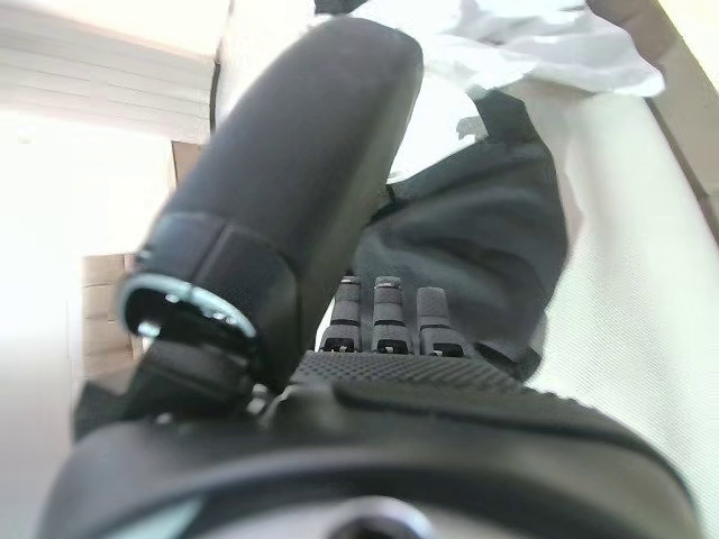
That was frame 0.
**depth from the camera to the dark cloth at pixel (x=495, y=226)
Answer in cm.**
31.8

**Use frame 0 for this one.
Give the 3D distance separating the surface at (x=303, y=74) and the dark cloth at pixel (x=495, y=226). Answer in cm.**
30.3

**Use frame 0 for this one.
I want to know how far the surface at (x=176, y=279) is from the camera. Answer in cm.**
4.5

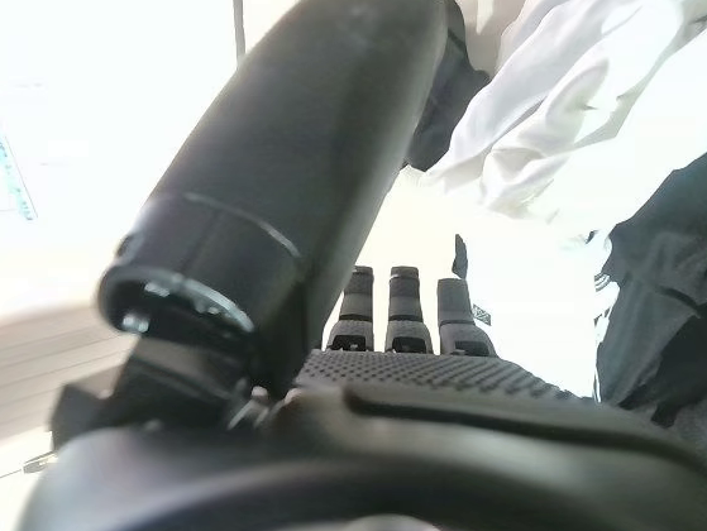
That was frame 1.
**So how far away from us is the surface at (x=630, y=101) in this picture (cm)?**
23.3

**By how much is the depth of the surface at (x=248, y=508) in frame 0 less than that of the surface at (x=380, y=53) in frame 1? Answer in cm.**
2.3

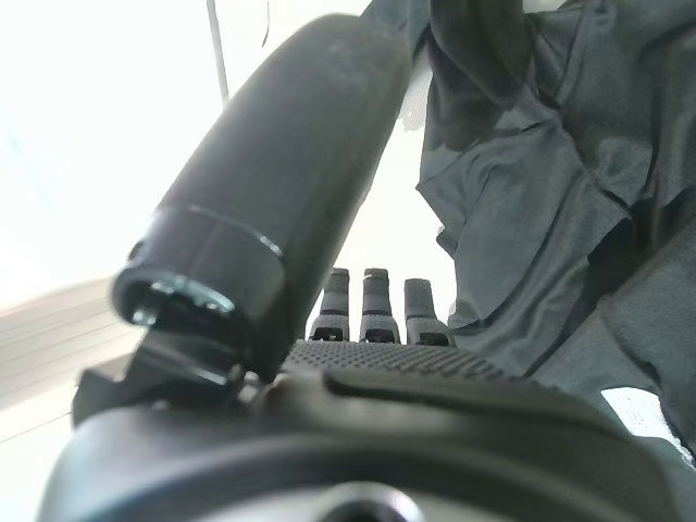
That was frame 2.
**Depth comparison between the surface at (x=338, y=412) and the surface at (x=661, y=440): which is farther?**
surface at (x=661, y=440)

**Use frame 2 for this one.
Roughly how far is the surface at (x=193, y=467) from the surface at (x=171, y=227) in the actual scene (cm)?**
3.1

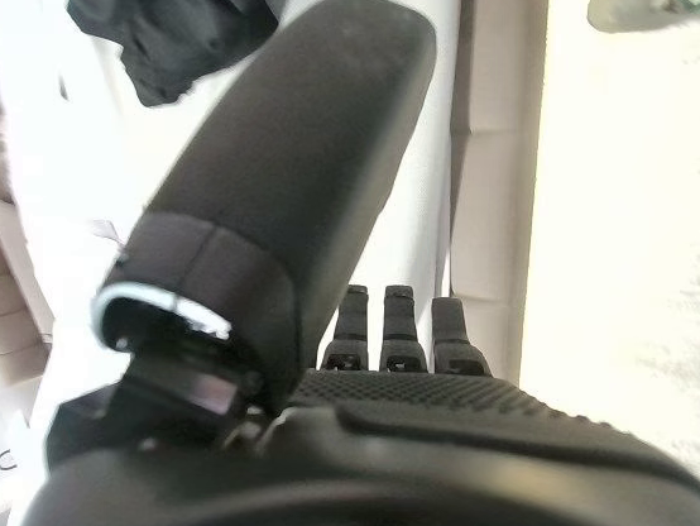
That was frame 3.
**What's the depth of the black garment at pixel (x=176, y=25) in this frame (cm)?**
44.1

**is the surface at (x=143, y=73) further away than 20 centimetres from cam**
Yes.

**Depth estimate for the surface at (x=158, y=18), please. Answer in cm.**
45.4

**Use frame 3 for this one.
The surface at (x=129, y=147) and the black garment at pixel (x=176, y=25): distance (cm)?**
34.9

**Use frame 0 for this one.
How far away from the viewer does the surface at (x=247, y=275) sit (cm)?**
4.6

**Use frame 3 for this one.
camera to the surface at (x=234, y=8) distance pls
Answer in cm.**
39.5

